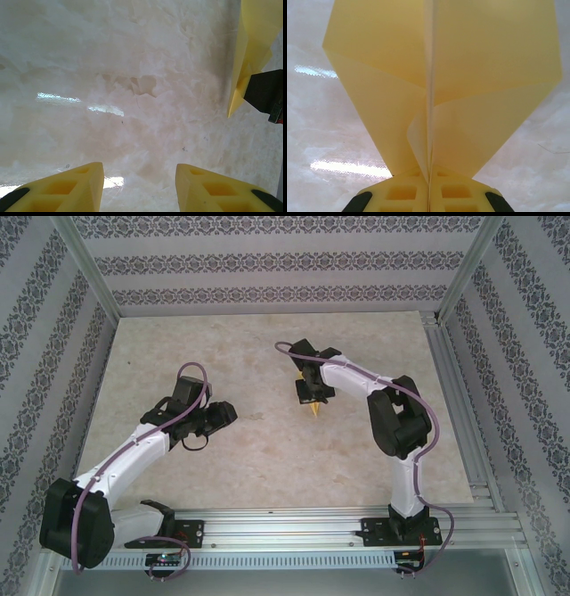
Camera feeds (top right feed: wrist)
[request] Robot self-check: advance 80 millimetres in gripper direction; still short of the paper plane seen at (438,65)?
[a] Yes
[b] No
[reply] b
